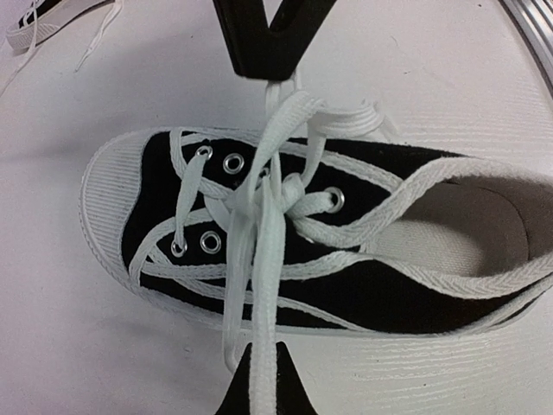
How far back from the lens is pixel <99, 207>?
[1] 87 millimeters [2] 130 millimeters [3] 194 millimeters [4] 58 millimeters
2
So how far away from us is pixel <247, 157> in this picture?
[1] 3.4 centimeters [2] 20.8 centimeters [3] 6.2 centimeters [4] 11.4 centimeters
4
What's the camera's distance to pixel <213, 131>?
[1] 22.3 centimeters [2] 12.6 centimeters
2
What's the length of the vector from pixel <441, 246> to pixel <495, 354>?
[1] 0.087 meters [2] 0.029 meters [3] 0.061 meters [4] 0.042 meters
1
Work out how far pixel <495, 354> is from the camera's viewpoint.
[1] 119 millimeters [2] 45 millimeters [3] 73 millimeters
1
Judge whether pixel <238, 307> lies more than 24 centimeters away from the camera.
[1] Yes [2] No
2
